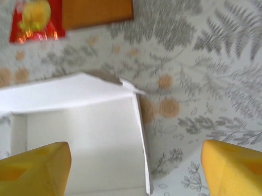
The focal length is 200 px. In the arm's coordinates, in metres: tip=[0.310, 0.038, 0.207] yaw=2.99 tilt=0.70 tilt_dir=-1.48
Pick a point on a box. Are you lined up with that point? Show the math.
Box: at (87, 141)
Spot straight below the gripper: (162, 130)
Gap right in the picture: about -0.114 m
Gap up in the picture: about -0.014 m
Picture right, in the arm's axes = (cos(yaw), sin(yaw)) = (cos(2.99), sin(2.99)) = (-0.989, 0.151)
Picture up, in the arm's axes = (-sin(yaw), cos(yaw)) = (-0.151, -0.989)
Move = gap right * picture right + gap up * picture up = -0.114 * (-0.989, 0.151) + (-0.014) * (-0.151, -0.989) = (0.115, -0.003) m
Target = tip + move = (0.310, 0.038) + (0.115, -0.003) = (0.425, 0.035) m
Length of the move = sqrt(0.115^2 + (-0.003)^2) = 0.115 m
Lined up (within 0.02 m)? 0.115 >= 0.02, so no
